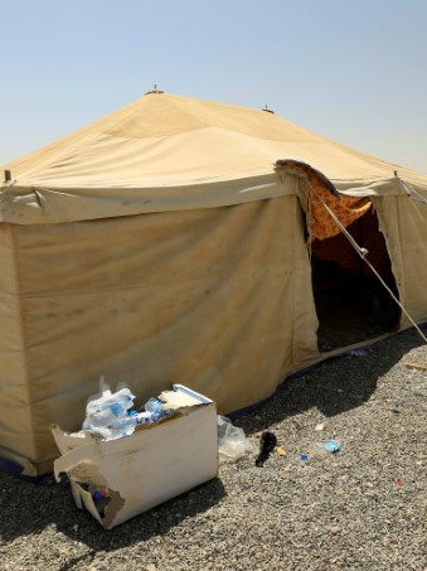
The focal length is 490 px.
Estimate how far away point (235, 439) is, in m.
3.72
